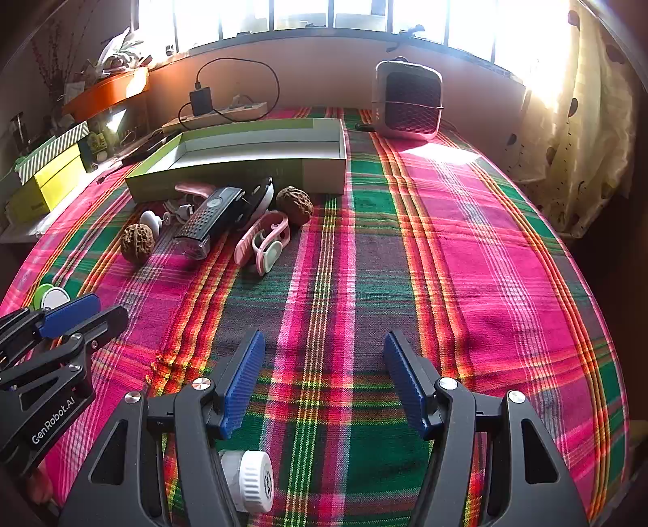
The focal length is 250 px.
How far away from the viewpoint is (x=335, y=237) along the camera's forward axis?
0.592 ft

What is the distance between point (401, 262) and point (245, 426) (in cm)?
13.6

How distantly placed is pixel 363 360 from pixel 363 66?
617 mm

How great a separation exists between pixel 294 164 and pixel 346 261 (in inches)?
3.96

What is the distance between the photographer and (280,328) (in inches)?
5.16

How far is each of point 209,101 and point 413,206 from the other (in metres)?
0.538

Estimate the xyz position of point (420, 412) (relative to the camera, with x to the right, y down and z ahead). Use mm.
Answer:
(31, 44, 64)

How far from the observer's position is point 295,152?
11.31 inches

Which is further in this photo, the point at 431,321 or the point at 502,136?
the point at 502,136

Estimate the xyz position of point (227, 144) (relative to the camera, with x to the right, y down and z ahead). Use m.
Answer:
(-0.139, -0.187, 0.313)

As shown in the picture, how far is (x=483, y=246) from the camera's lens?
178 mm

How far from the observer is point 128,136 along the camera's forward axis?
0.449 meters

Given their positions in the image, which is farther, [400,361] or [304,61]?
[304,61]

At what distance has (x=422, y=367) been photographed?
0.083 meters

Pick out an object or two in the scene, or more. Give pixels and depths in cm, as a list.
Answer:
- small heater [409,99]: 29.4 cm
- white ribbed cap [253,480]: 5.9 cm

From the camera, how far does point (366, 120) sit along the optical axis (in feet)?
1.426

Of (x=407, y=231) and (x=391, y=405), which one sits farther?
(x=407, y=231)

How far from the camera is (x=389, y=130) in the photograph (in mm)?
334
